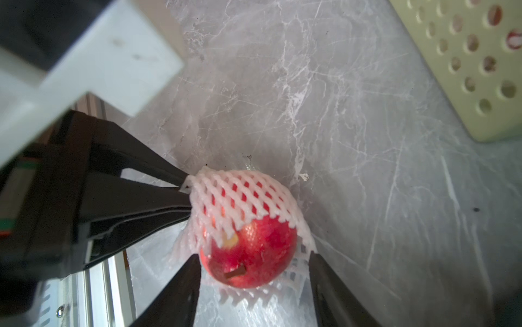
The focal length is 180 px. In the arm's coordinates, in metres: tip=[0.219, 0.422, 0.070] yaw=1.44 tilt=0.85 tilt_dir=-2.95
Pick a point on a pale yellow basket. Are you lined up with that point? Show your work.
Pale yellow basket: at (466, 34)
Where the gripper would land if it went straight down: (263, 260)
Offset right in the picture: about 0.117 m
Offset up in the picture: about 0.107 m
Picture right, in the arm's axes = (cos(yaw), sin(yaw)) = (cos(1.44), sin(1.44)) = (0.130, 0.991)
Picture up, in the arm's axes = (-sin(yaw), cos(yaw)) = (-0.991, 0.130)
Move = offset right * picture right + offset up * picture up = 0.117 * (0.130, 0.991) + 0.107 * (-0.991, 0.130) = (-0.091, 0.130) m
Goal = tip + move = (0.219, 0.422) + (-0.091, 0.130) = (0.128, 0.552) m
Distance to move = sqrt((-0.091)^2 + 0.130^2) = 0.159 m
Lined up (within 0.02 m)? 0.159 >= 0.02, so no
